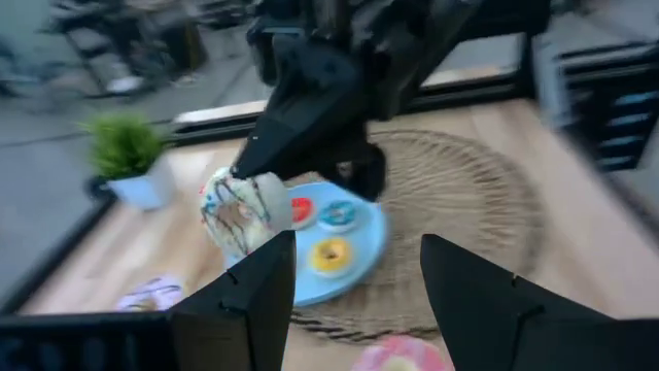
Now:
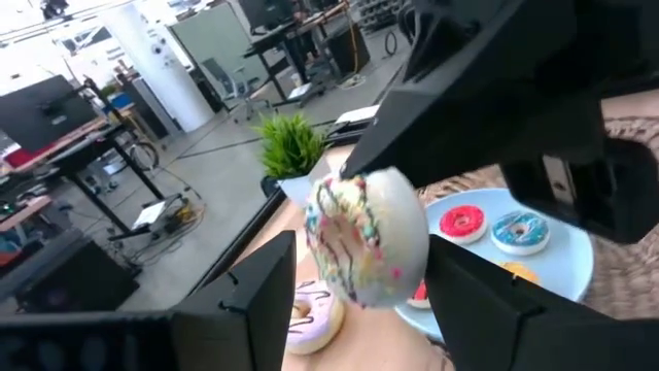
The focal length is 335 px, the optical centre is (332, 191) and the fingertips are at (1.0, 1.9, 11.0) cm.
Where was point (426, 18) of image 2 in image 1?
[284, 63]
